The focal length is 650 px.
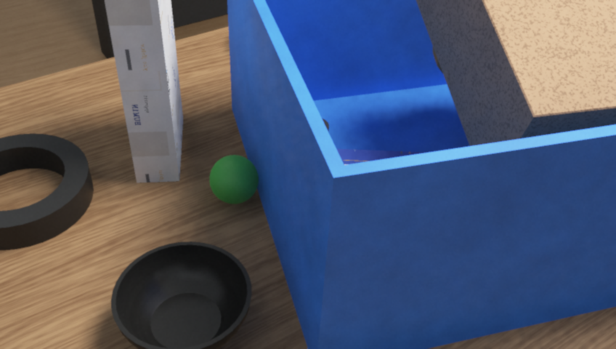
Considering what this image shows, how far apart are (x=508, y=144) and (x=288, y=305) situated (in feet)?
0.669

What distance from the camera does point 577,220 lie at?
15.29 inches

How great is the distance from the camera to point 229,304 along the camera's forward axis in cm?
44.9

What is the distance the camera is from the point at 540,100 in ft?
1.239

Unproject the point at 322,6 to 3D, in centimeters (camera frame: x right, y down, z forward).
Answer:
(1.3, -15.0, 58.2)

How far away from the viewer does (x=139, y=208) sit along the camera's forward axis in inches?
20.81

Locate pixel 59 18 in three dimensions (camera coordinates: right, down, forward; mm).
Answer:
(-895, -562, 2346)

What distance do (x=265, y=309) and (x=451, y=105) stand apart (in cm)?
30.8

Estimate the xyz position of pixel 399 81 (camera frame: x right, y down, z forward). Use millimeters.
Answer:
(93, -95, 661)

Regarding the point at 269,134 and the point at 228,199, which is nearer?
the point at 269,134

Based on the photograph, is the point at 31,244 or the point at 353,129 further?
the point at 353,129

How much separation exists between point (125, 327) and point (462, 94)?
0.280m

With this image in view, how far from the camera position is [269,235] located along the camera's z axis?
20.14 inches

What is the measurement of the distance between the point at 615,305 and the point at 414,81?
29.5 centimetres

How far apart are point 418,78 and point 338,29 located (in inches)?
4.37

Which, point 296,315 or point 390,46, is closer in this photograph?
point 296,315

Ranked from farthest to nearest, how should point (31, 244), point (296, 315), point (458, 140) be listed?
point (458, 140), point (31, 244), point (296, 315)

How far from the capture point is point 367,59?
2.075 ft

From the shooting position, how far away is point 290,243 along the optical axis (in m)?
0.442

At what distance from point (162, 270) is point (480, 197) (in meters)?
0.230

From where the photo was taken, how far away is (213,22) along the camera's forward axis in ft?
7.788

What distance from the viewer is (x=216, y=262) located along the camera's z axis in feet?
1.503

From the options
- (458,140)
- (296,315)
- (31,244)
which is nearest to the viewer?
(296,315)
